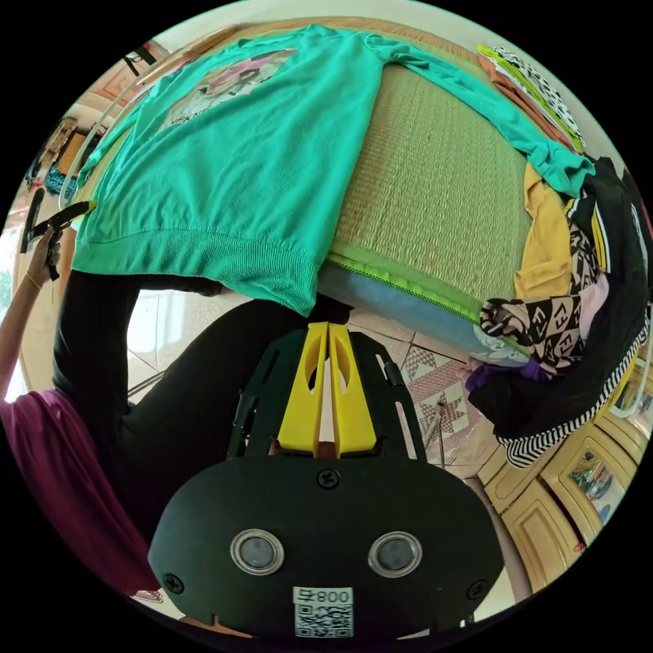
Query: Assess if pixel (307,399) is at a larger distance from the camera than pixel (370,220). Answer yes or no.
Result: no
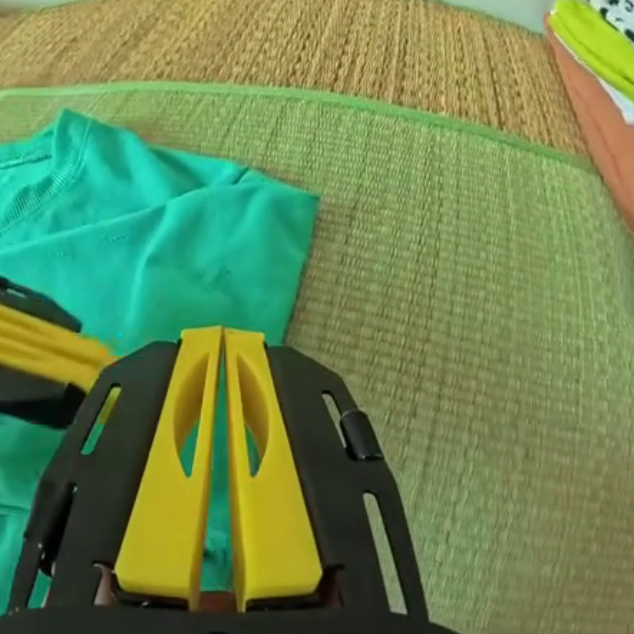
Query: Assess if pixel (519,485) is at a larger distance from the camera than pixel (350,88). Answer yes or no.
Result: no
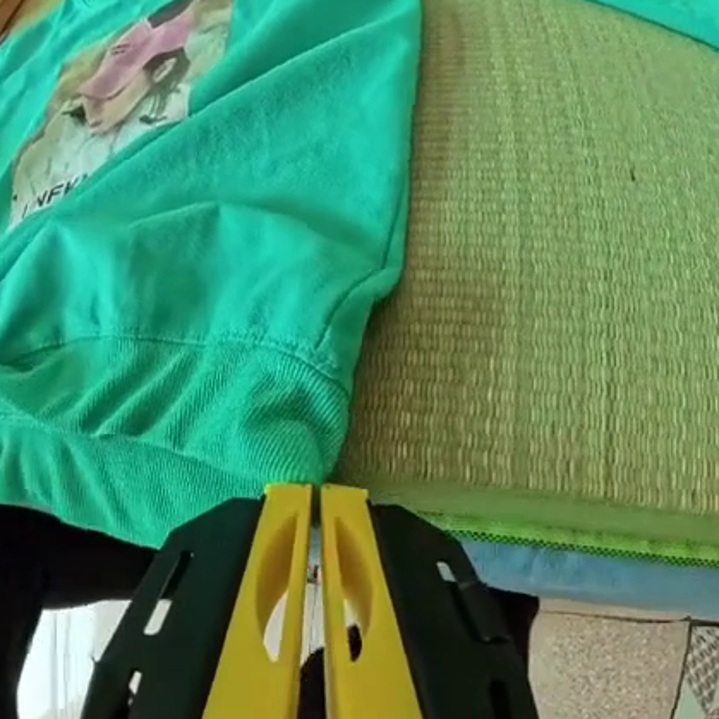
Query: Assess if pixel (237,158) is at a larger distance from the camera than pixel (541,261). Answer yes or no.
Result: yes
